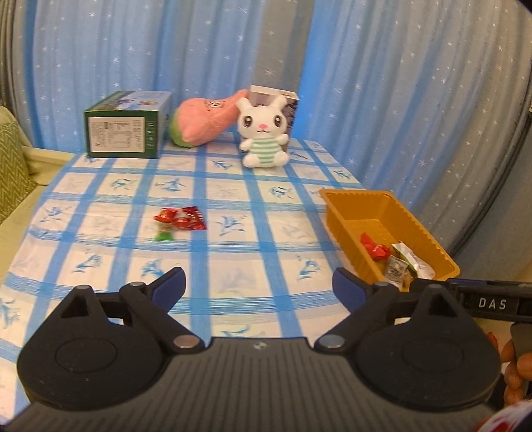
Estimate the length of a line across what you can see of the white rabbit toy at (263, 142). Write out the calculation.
Real size: about 16.0 cm
Edges: (262, 106), (265, 167)
Apparent size = sqrt((265 - 262)^2 + (167 - 106)^2) = 61 px
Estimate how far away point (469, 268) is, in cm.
93.4
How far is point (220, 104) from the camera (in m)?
0.66
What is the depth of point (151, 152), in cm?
58.4
